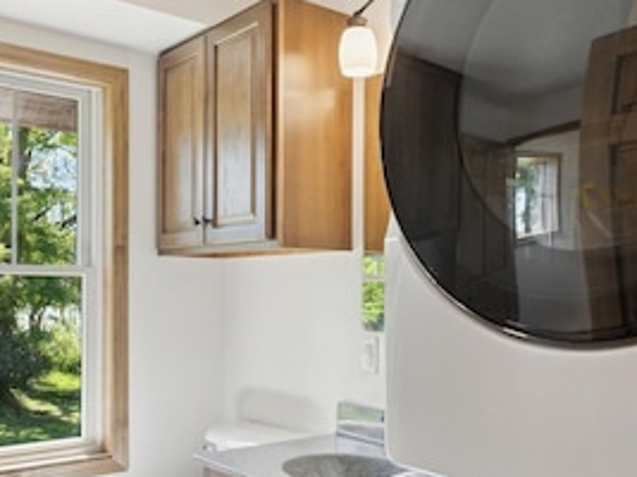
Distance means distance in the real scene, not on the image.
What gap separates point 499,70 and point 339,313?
1.74 metres

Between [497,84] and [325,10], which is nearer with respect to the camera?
[497,84]

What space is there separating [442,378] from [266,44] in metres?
1.74

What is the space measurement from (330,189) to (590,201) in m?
1.72

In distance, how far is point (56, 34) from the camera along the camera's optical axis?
2723mm

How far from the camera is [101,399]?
2807 millimetres

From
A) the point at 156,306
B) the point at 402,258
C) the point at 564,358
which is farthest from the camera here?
the point at 156,306

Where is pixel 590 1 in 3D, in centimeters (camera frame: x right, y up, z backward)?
(29, 25, -80)

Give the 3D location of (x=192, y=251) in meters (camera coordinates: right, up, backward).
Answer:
(-0.47, -0.06, -2.74)

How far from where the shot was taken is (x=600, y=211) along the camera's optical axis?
2.52 feet

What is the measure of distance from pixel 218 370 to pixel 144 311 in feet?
1.39

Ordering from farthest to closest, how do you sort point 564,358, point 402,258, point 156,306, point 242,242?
point 156,306, point 242,242, point 402,258, point 564,358

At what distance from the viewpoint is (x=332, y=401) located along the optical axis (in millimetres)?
2548

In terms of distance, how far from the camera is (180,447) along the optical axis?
2.93 meters

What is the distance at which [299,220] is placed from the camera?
2.37 meters

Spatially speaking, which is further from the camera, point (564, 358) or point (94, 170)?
point (94, 170)

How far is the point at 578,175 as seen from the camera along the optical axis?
0.79m

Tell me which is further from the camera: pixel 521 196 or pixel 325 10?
pixel 325 10

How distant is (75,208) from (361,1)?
1313mm

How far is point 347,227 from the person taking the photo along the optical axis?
2515 millimetres

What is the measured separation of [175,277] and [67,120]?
727mm

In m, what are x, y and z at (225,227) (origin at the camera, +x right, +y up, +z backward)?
(-0.32, 0.03, -2.54)

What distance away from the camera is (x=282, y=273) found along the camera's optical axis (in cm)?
281
